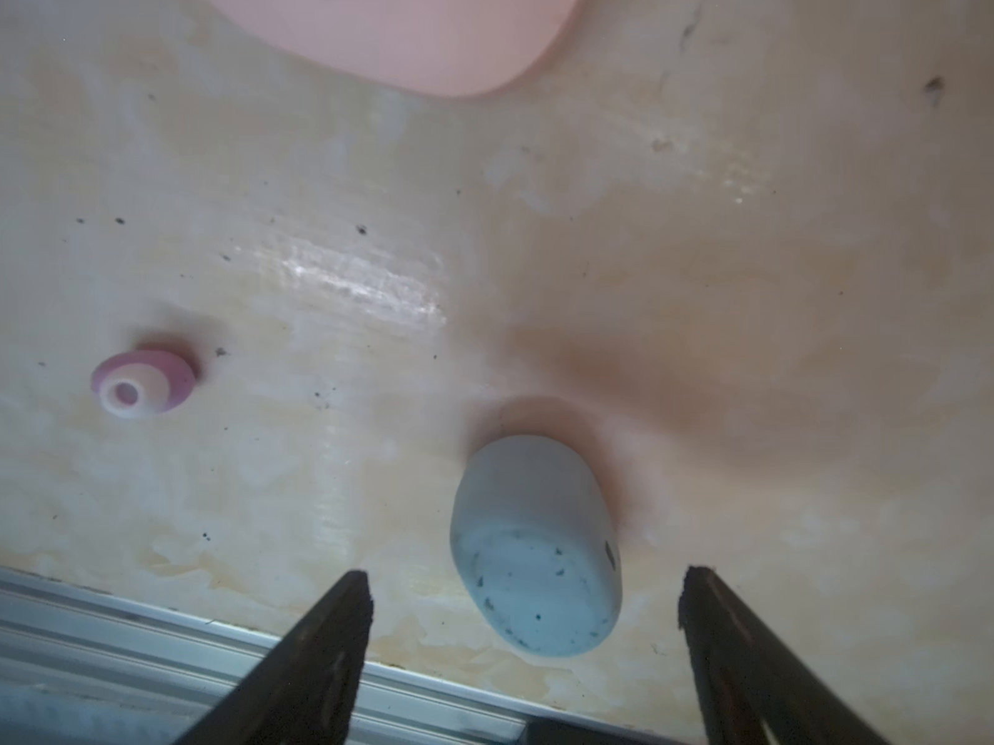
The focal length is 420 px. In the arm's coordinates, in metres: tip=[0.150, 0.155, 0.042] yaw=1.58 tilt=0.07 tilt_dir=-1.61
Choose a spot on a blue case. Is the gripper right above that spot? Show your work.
Blue case: at (537, 547)
Where the gripper would land: (527, 569)
Error right in the image ≈ 0.002 m
Error up in the image ≈ 0.007 m
Image right, in the arm's axes = (cos(yaw), sin(yaw)) = (cos(1.58), sin(1.58)) = (-0.009, 1.000)
Image up, in the arm's axes = (-sin(yaw), cos(yaw)) = (-1.000, -0.009)
Move = error right × image right + error up × image up = 0.002 × (-0.009, 1.000) + 0.007 × (-1.000, -0.009) = (-0.007, 0.002) m
Target = tip + move = (0.150, 0.155) + (-0.007, 0.002) = (0.143, 0.157) m
Length of the move = √((-0.007)² + 0.002²) = 0.007 m
Lined up (within 0.02 m)? 0.007 < 0.02, so yes
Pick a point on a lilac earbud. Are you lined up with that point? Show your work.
Lilac earbud: at (143, 383)
Where the gripper would land: (527, 569)
Error right in the image ≈ -0.091 m
Error up in the image ≈ 0.039 m
Image right, in the arm's axes = (cos(yaw), sin(yaw)) = (cos(1.58), sin(1.58)) = (-0.009, 1.000)
Image up, in the arm's axes = (-sin(yaw), cos(yaw)) = (-1.000, -0.009)
Move = error right × image right + error up × image up = -0.091 × (-0.009, 1.000) + 0.039 × (-1.000, -0.009) = (-0.038, -0.091) m
Target = tip + move = (0.150, 0.155) + (-0.038, -0.091) = (0.112, 0.064) m
Length of the move = √((-0.038)² + (-0.091)²) = 0.099 m
Lined up (within 0.02 m)? 0.099 ≥ 0.02, so no
